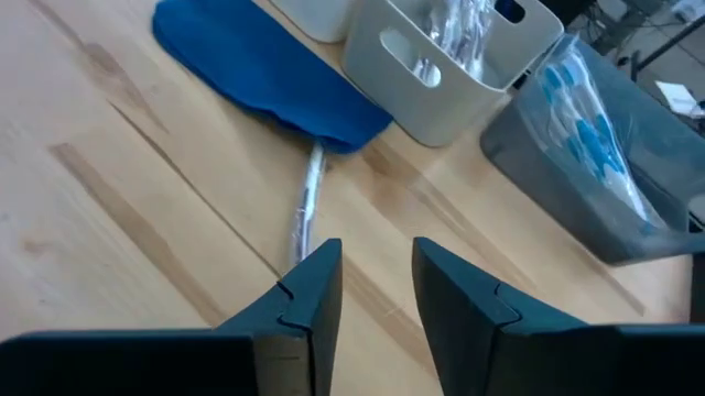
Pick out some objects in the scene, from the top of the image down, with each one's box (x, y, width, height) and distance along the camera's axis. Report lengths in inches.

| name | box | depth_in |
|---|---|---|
| blue cloth | [153, 0, 238, 153] | 11.2 |
| white plastic bin | [343, 0, 220, 146] | 11.2 |
| gray plastic bin | [480, 42, 225, 222] | 14.3 |
| plastic wrapped utensil | [289, 142, 36, 128] | 9.1 |

